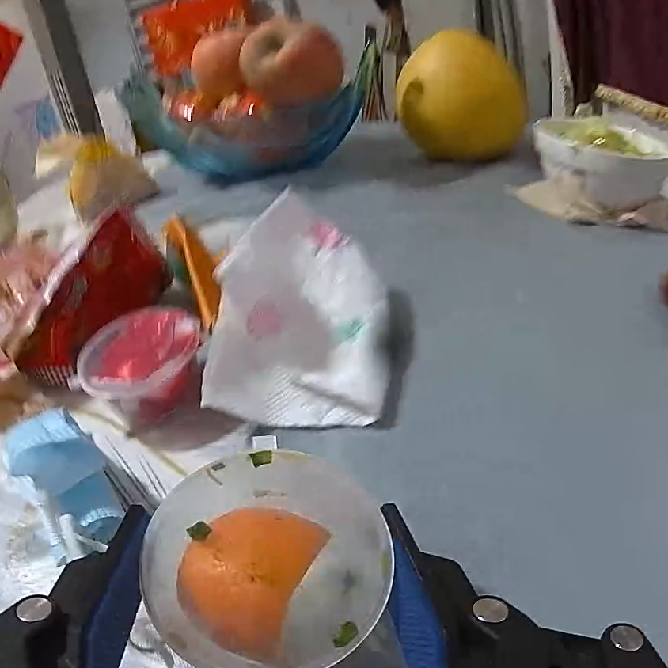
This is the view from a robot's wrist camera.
### With one ping from a sonar on the camera, would it pick up the echo off the red lidded cup after the one off the yellow pomelo?
no

### After exchanging the positions of the red lidded cup and the yellow pomelo, would the camera see the yellow pomelo as the more distant of the two?
no

### Starting from the centre of the picture, which direction leads away from the red lidded cup, left or right?
right

### Is the right half of the image free of the red lidded cup?
yes

